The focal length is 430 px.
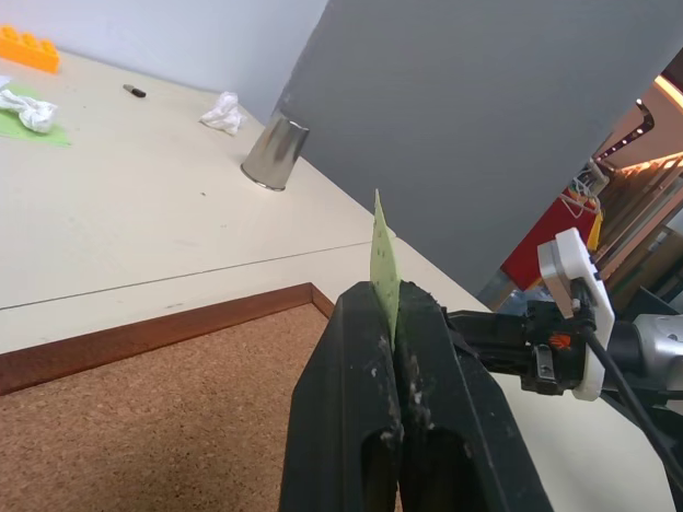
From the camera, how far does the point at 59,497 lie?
5.59 inches

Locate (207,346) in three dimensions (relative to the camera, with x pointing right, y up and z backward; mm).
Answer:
(-74, -50, -234)

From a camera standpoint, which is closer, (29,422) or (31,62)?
(29,422)

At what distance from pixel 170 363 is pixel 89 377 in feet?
0.123

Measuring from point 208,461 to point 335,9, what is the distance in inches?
34.42

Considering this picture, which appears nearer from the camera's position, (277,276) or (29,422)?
(29,422)

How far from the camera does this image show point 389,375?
0.207 ft

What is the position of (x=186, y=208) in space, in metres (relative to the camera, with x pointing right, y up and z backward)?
(-0.142, 0.044, -0.392)

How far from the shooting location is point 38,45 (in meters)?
0.468

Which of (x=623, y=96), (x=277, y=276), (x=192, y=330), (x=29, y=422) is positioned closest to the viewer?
(x=29, y=422)

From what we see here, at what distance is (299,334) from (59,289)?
14.4cm

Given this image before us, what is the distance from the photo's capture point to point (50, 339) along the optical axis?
20.9 centimetres

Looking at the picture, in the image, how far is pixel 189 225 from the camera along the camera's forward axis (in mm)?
370

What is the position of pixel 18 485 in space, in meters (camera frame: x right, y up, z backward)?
(-0.107, -0.076, -0.139)

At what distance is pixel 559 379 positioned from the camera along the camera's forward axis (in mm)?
280

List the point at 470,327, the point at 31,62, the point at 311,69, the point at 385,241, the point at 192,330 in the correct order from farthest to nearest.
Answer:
the point at 311,69 → the point at 31,62 → the point at 470,327 → the point at 192,330 → the point at 385,241

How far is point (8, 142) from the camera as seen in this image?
0.328 metres

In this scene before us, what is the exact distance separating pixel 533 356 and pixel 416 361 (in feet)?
0.848

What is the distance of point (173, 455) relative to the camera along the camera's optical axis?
17.4 centimetres

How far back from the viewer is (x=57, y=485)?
144 millimetres

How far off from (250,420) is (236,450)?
0.061 ft

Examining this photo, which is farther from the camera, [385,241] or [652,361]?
[652,361]

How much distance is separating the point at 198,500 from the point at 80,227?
0.213 m
